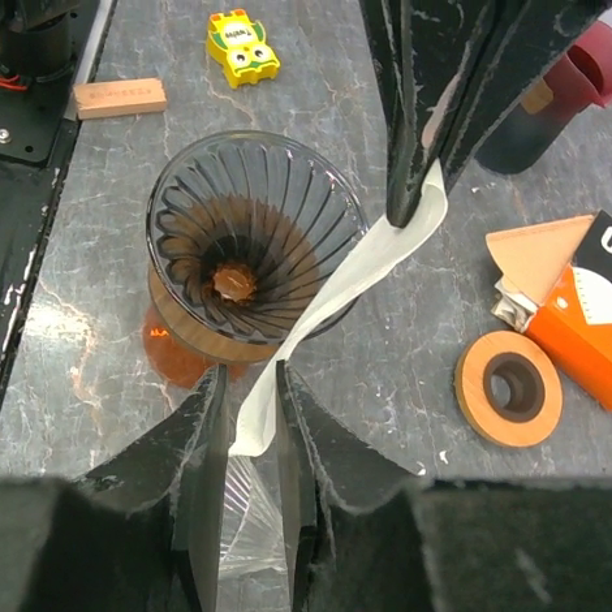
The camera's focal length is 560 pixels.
**Question:** How far in front of the end effector tip, along its axis, is the Lego toy at (238, 48)?
**Answer:** 43.4 cm

**Question:** so is the Lego toy at (238, 48) left of the tool tip or what
**Answer:** Yes

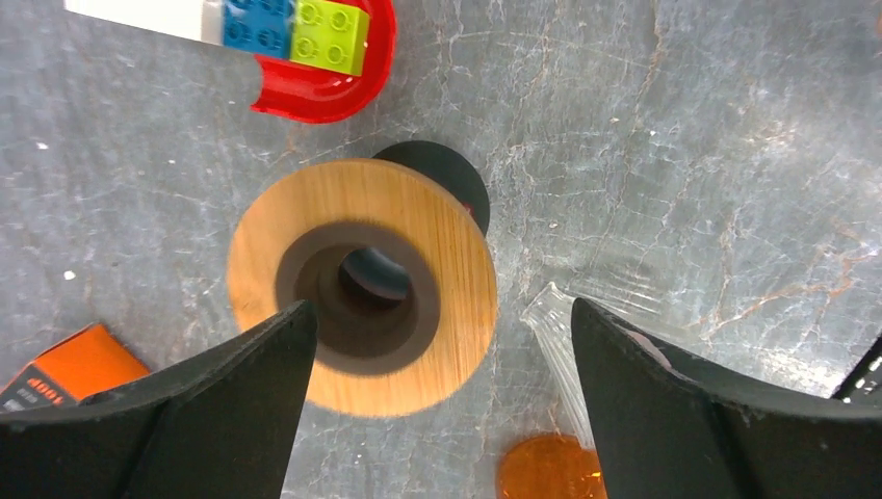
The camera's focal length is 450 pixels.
**Question:** How far in front of the end effector tip, along its axis, is the Lego toy at (329, 47)?
**Answer:** 14.1 cm

**Question:** so is the brown coffee filter at (403, 348) left of the tool tip or what
**Answer:** Yes

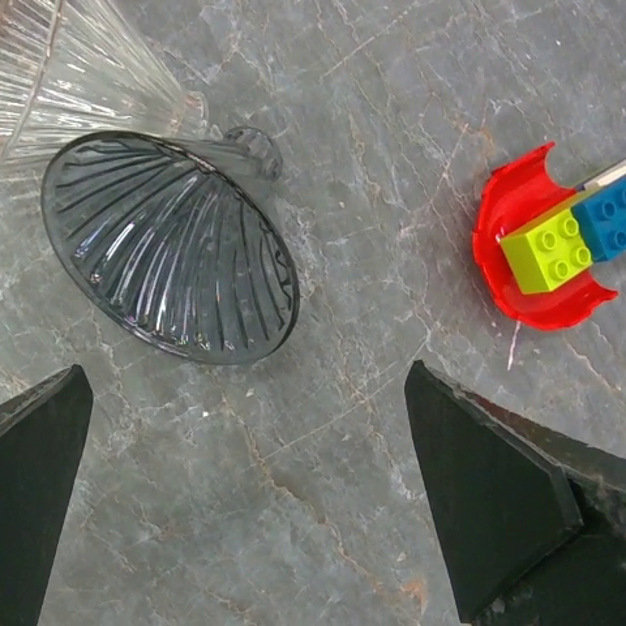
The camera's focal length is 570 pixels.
**Question:** How far in front of the end effector tip, along its axis, is the Lego toy at (607, 214)?
**Answer:** 12.9 cm

**Question:** so is the Lego toy at (607, 214) left of the tool tip or what
**Answer:** No

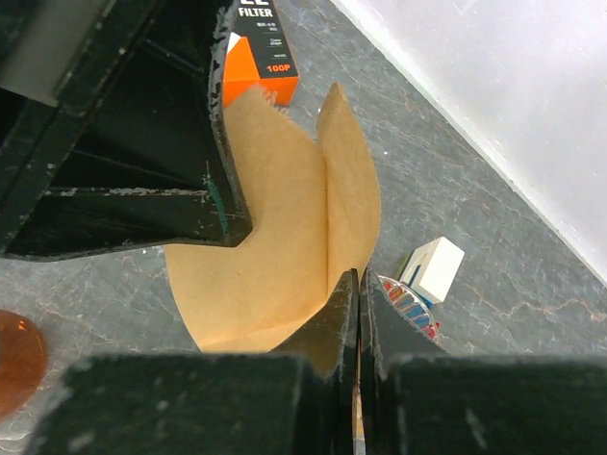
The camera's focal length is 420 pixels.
**Question:** How far in front of the end effector tip, along its axis, is the orange coffee filter box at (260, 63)?
**Answer:** 33.5 cm

**Question:** so is the orange coffee filter box left of the tool tip or what
**Answer:** Yes

